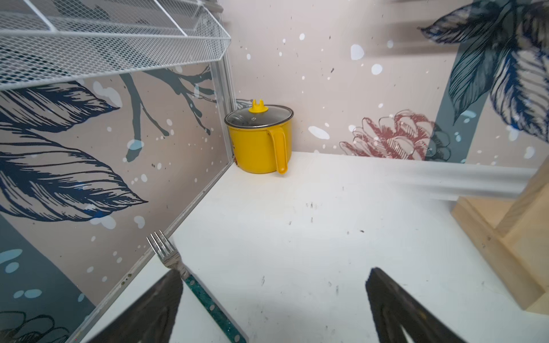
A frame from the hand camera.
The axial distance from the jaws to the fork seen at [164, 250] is 15.7 centimetres.
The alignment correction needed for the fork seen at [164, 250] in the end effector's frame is 17.3 centimetres left and 16.2 centimetres down.
